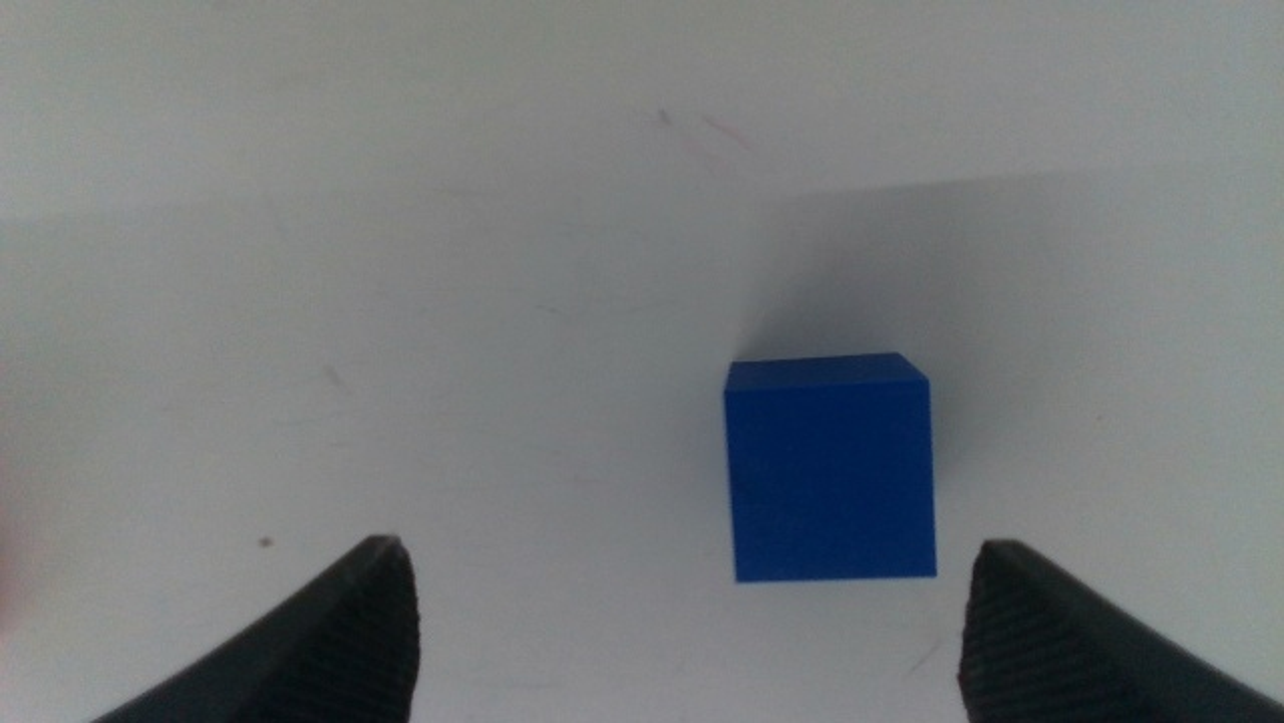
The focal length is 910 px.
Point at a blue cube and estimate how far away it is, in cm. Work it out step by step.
Location: (827, 414)
Edges: (731, 472), (932, 464)
Size in the image = sqrt((932 - 731)**2 + (472 - 464)**2) = 201 px
Physical size ~ 4.7 cm
Depth = focal length * physical size / size in the image = 910 * 4.7 / 201 = 21.3 cm
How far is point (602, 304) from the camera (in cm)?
27.1
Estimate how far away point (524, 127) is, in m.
0.268
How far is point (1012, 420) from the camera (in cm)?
25.7
